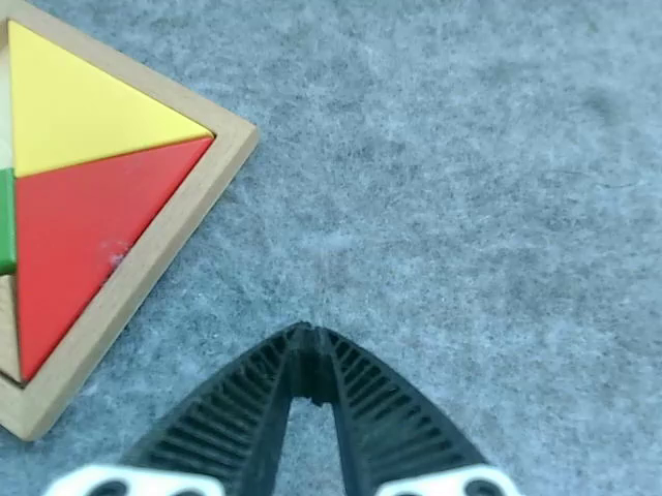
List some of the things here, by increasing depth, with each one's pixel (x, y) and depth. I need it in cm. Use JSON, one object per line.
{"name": "red triangle block", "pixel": [74, 224], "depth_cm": 15.3}
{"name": "green block", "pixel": [7, 220], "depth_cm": 15.3}
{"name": "wooden puzzle tray", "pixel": [109, 164], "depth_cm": 15.9}
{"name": "yellow triangle block", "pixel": [67, 111], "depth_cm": 16.5}

